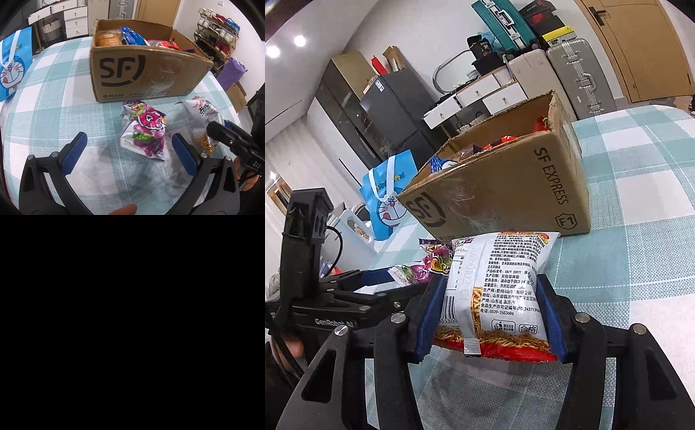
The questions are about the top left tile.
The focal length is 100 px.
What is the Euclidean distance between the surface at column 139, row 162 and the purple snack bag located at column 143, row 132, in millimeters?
I get 60 millimeters.
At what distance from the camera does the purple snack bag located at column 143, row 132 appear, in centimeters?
Estimated at 10.0 centimeters.
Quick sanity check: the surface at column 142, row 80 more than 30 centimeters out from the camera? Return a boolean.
False
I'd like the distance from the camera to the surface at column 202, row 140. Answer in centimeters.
Close to 10.5 centimeters.
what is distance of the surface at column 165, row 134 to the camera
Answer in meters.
About 0.154 meters from the camera.
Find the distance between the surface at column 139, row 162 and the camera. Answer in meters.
Somewhere near 0.126 meters.
